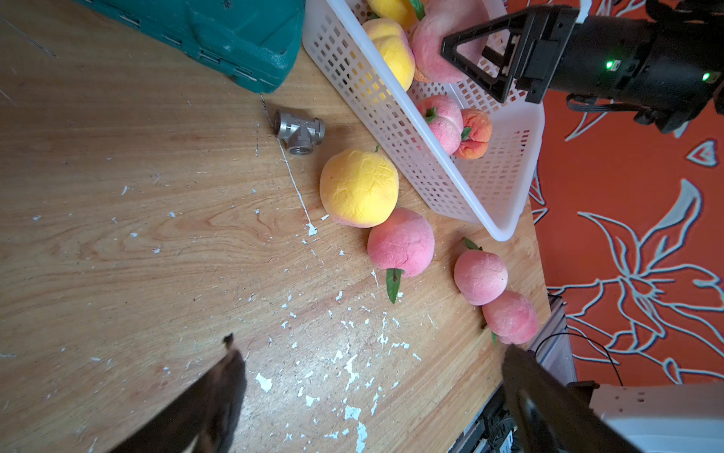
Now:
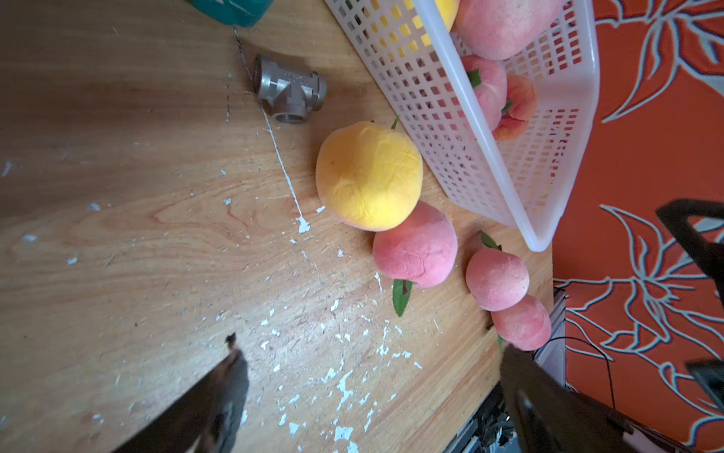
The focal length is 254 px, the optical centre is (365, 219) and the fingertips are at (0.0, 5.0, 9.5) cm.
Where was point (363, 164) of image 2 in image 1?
[352, 175]
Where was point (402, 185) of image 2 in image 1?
[382, 188]
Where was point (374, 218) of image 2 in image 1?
[363, 214]
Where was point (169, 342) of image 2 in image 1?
[216, 315]
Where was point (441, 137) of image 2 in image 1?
[413, 157]
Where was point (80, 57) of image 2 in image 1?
[168, 120]
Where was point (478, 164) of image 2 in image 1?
[442, 174]
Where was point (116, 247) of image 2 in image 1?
[184, 242]
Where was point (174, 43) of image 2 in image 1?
[223, 107]
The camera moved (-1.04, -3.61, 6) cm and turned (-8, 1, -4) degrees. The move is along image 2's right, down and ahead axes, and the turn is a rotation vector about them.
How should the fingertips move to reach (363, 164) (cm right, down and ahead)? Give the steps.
Same point in image 1: (352, 175)
Lens distortion: small
With the camera's turn undone = (352, 175) rotated by (8, -1, 4) degrees = (351, 136)
Disparity in y = 136 - 164 = -28 px
Pixels from centre = 136 - 219 = -83 px
Depth = (focal length * move down - pixels from centre * move ahead) / disparity = (254 * (-3.61) - (-83) * 6) / (-28) = (-916.94 - (-498)) / (-28) = -418.94 / (-28) = 15.0 cm
Right of the camera = (x - centre x) * depth / focal length = (363 - 365) * 15.0 / 254 = -0.1 cm
Down from the camera = (y - centre y) * depth / focal length = (164 - 219) * 15.0 / 254 = -3.2 cm
Offset = (right, down, depth) - fingertips = (-0.1, -3.2, 15.0) - (0.0, 5.0, 9.5) = (-0.1, -8.2, 5.5) cm
If I closed now, would that point be between the fingertips? no
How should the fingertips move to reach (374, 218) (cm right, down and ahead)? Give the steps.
Same point in image 1: (363, 214)
Lens distortion: small
With the camera's turn undone = (363, 214) rotated by (8, -1, 4) degrees = (360, 178)
Disparity in y = 178 - 218 = -40 px
Pixels from centre = 178 - 219 = -41 px
Depth = (focal length * move down - pixels from centre * move ahead) / disparity = (254 * (-3.61) - (-41) * 6) / (-40) = (-916.94 - (-246)) / (-40) = -670.94 / (-40) = 16.8 cm
Right of the camera = (x - centre x) * depth / focal length = (374 - 365) * 16.8 / 254 = 0.6 cm
Down from the camera = (y - centre y) * depth / focal length = (218 - 219) * 16.8 / 254 = -0.1 cm
Offset = (right, down, depth) - fingertips = (0.6, -0.1, 16.8) - (0.0, 5.0, 9.5) = (0.6, -5.1, 7.3) cm
If I closed now, would that point be between the fingertips? no
